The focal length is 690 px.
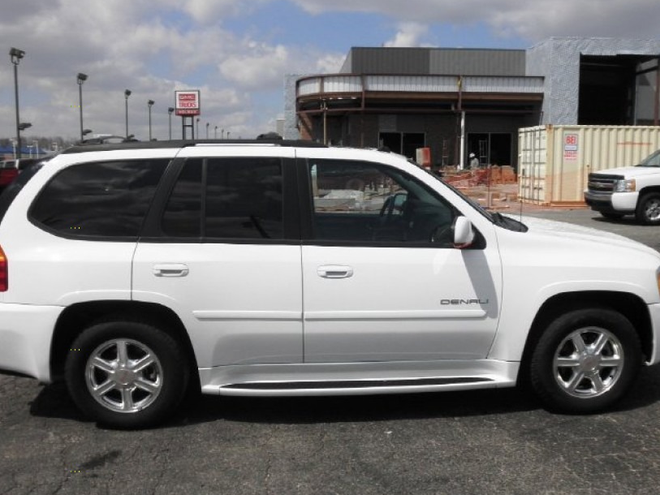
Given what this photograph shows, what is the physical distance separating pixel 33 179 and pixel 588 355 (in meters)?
3.68

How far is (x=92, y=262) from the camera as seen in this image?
13.5 ft

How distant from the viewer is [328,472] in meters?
3.70

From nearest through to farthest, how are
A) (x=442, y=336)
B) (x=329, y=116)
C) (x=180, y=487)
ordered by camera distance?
1. (x=180, y=487)
2. (x=442, y=336)
3. (x=329, y=116)

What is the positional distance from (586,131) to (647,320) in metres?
17.0

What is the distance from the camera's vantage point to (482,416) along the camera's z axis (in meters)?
4.48

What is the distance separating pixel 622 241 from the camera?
4765mm

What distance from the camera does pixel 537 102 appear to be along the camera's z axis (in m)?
35.9

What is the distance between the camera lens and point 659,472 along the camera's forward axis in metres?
3.67

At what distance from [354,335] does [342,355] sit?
16 cm

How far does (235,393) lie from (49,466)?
1.10 m

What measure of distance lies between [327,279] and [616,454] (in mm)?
1919

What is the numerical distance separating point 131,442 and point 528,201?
65.0 feet

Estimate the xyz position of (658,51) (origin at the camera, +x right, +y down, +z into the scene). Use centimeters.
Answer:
(1682, -1003, 3554)

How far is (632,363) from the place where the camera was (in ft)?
14.4

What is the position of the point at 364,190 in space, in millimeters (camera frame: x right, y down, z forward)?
(233, -391, 4725)

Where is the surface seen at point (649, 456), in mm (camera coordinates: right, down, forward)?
(1788, 1172, 3869)

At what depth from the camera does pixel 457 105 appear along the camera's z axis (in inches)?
1377

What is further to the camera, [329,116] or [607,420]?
[329,116]

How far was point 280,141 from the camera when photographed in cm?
472

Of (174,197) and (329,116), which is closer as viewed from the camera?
(174,197)

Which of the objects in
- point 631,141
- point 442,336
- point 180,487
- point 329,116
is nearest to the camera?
point 180,487

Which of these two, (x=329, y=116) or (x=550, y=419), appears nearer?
(x=550, y=419)
